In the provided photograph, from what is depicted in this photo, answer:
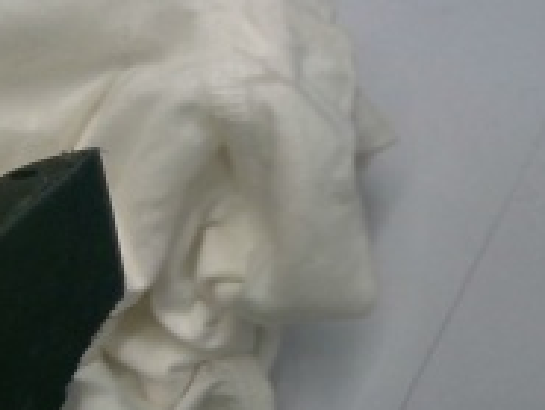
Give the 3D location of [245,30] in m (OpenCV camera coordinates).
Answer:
(-0.005, -0.040, 0.151)

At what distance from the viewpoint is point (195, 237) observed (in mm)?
164

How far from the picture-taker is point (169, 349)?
6.59 inches

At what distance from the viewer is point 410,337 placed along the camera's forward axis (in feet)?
0.659

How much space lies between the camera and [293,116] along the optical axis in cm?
14.2

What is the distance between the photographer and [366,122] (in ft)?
0.578

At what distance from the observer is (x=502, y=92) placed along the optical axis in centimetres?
24.4

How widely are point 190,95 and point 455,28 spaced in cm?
15.4

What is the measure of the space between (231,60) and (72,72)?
0.044 metres

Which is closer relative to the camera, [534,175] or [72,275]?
[72,275]

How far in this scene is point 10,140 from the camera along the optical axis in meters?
0.162

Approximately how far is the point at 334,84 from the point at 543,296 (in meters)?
0.112

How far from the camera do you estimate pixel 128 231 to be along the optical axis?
0.491 feet

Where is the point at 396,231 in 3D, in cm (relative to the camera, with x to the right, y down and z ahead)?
(4.3, 0.9, 21.6)

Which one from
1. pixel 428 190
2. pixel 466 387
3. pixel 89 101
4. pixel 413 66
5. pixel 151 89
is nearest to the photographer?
pixel 151 89

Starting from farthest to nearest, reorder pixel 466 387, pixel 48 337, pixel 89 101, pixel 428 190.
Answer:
pixel 428 190, pixel 466 387, pixel 89 101, pixel 48 337

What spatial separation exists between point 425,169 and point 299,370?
0.085 m

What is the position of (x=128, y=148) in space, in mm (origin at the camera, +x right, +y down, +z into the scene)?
(-31, -12, 149)

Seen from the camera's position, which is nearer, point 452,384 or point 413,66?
point 452,384

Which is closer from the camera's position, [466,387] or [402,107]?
[466,387]

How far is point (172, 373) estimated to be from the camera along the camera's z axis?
166 mm

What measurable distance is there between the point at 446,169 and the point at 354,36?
6.5 centimetres

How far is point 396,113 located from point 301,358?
0.320ft
